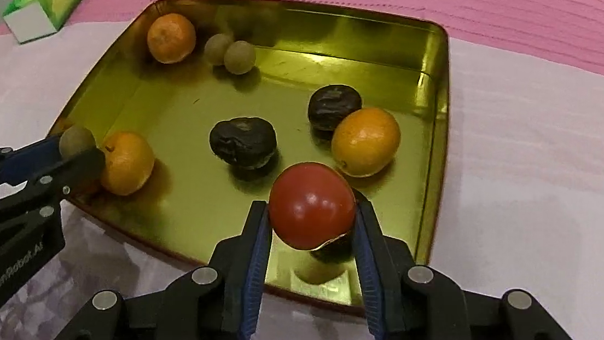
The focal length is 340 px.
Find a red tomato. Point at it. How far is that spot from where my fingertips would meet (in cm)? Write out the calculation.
Where the fingertips would meet: pixel (312, 217), depth ≈ 12.9 cm
Red tomato: pixel (313, 205), depth ≈ 10.7 cm
Forward = object depth − fingertip depth = 10.7 − 12.9 = -2.2 cm
Right of the fingertips ≈ 0.0 cm
Down from the fingertips ≈ -1.0 cm
Straight-line distance = √(forward² + right² + down²) = √((-2.2)² + 0.0² + (-1.0)²) = 2.4 cm
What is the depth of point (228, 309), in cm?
7.0
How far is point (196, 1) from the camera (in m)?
0.245
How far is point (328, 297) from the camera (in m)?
0.159
